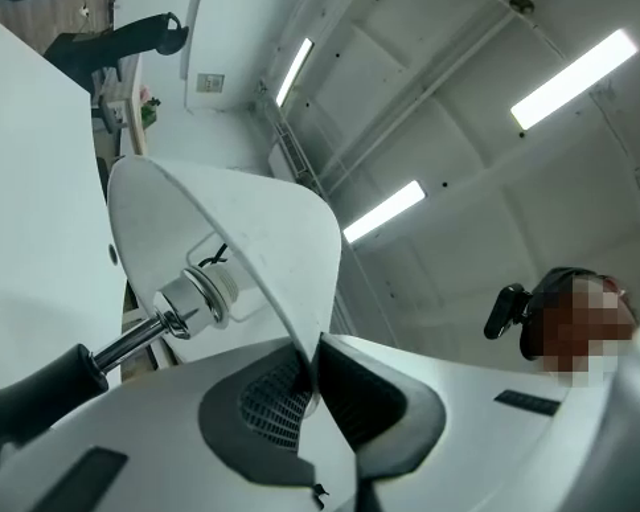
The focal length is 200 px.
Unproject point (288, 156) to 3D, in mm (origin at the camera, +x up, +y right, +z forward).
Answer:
(1755, -547, 3247)

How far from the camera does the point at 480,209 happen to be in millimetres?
2057

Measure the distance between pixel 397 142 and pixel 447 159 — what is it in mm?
749

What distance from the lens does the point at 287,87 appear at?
102.42 inches

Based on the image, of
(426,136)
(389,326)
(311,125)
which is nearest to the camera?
(426,136)

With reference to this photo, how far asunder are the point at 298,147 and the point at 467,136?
2565 mm

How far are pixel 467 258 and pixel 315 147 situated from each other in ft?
10.46

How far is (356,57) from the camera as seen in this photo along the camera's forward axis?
2169 mm

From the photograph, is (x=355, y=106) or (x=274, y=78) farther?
(x=274, y=78)

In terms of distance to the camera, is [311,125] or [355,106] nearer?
[355,106]

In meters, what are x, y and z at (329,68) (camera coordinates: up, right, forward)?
(3.164, 0.199, 2.546)

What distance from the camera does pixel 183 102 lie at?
3.03 meters

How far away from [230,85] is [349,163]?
10.661ft

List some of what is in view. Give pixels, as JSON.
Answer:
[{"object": "shade", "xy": [238, 224]}]

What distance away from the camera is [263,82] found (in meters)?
3.32

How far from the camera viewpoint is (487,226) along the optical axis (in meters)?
2.07

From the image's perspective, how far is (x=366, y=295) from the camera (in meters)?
3.68

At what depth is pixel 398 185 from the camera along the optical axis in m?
2.74
